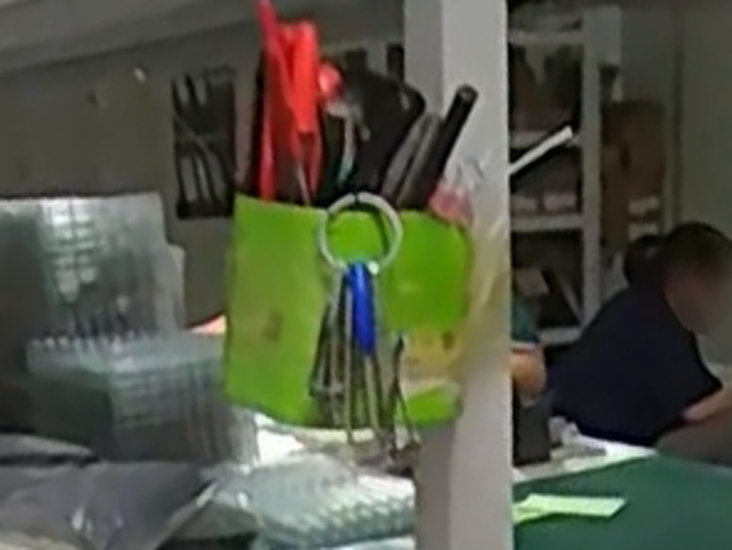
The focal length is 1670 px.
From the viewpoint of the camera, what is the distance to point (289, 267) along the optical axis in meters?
0.629

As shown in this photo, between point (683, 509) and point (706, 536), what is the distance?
0.054 meters

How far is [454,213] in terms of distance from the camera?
63.7cm

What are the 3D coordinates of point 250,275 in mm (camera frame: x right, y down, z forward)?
(-44, 0, 639)

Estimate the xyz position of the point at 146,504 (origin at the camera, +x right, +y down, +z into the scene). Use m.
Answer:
(-0.111, 0.116, 0.843)

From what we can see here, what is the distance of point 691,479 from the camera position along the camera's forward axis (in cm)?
168.8

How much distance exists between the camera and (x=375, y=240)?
62.1cm

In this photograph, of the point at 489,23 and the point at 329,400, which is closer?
the point at 329,400

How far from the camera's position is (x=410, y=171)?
0.626 metres

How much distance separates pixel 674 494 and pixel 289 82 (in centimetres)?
111.4

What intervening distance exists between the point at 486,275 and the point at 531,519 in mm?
1006

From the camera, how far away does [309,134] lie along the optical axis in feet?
2.033

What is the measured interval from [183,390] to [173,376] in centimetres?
2.3

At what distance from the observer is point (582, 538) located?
1632 mm

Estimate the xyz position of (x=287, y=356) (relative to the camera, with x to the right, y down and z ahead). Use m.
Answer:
(-0.030, 0.031, 0.635)

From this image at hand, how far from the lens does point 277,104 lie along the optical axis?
61.5 cm

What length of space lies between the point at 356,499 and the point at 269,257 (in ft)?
3.495

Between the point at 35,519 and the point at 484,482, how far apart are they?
9.30 inches

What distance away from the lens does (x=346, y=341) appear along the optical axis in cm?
60.6
